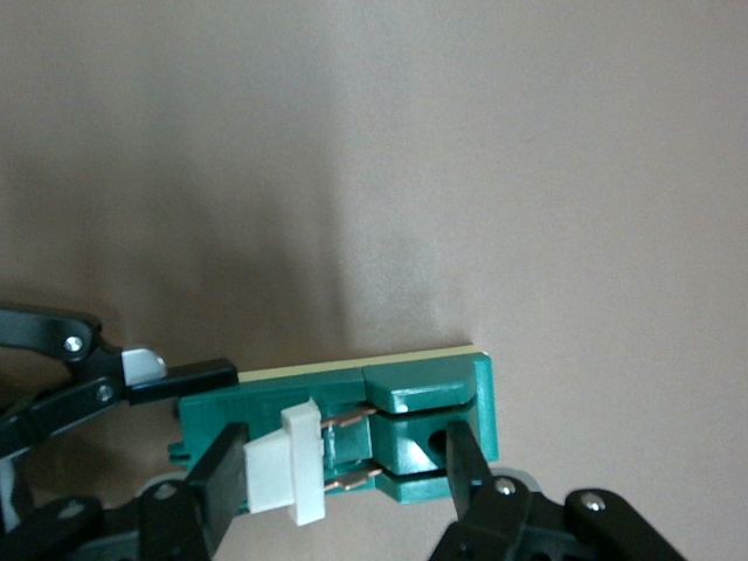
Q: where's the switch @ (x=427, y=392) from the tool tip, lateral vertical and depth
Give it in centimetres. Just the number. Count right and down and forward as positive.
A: 2.8, -2.3, -0.7
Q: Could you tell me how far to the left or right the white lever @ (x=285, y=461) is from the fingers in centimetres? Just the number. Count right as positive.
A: -1.9
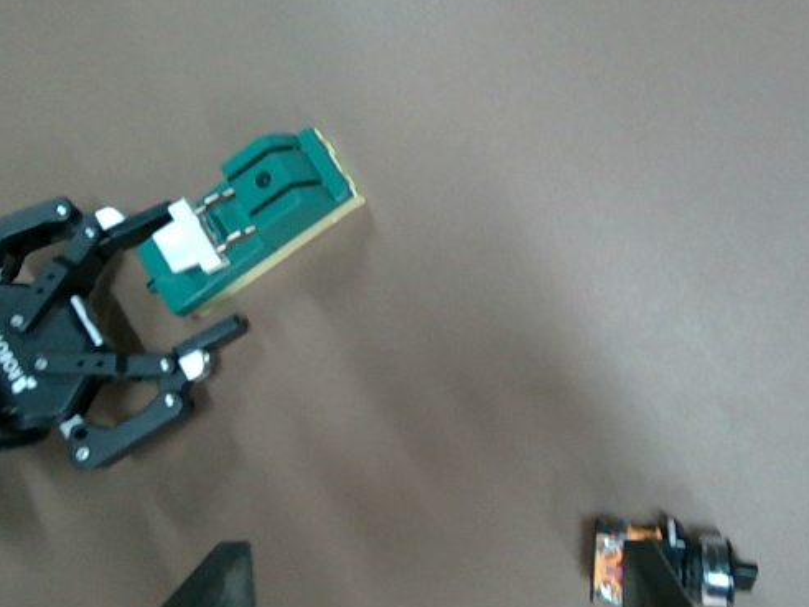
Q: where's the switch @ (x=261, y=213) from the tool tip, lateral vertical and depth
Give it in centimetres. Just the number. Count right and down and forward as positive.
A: -9.5, -10.0, 16.6
